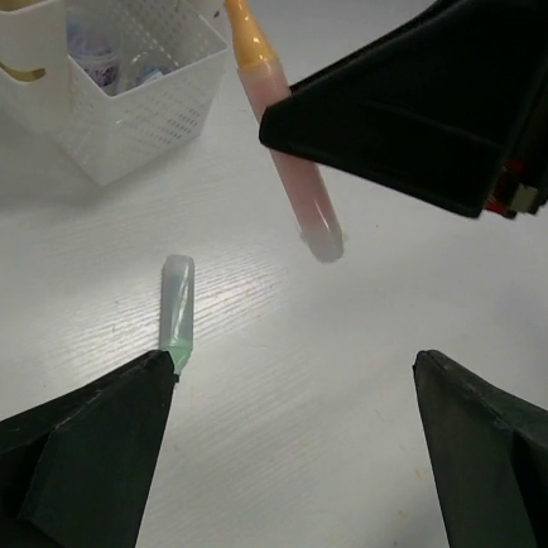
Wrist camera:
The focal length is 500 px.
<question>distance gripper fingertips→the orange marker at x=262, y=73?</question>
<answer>approx 93 millimeters</answer>
